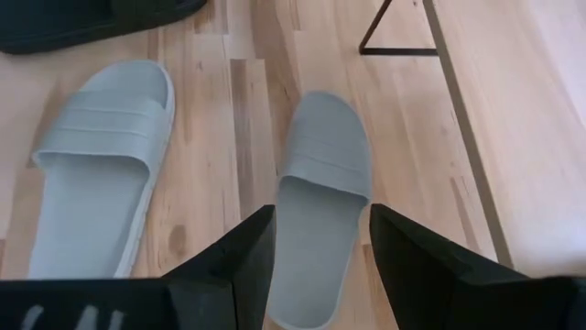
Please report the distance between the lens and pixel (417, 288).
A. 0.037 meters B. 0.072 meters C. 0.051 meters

B

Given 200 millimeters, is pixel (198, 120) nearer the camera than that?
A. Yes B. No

B

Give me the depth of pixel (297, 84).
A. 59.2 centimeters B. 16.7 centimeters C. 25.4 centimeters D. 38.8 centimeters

D

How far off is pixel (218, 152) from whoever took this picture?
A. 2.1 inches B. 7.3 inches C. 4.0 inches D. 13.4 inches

D

